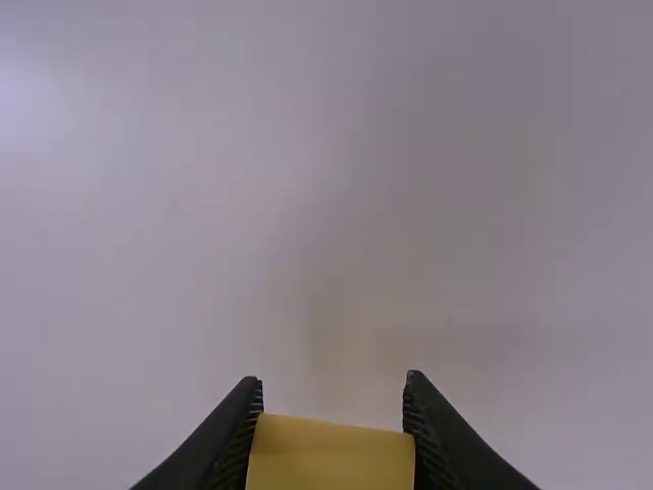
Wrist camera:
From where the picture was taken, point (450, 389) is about 12.9 cm away.
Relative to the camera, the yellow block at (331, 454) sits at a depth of 8.0 cm.
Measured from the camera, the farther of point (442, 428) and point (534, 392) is point (534, 392).
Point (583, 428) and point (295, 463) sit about 10.2 cm from each other.
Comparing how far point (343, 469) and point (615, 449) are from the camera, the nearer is point (343, 469).
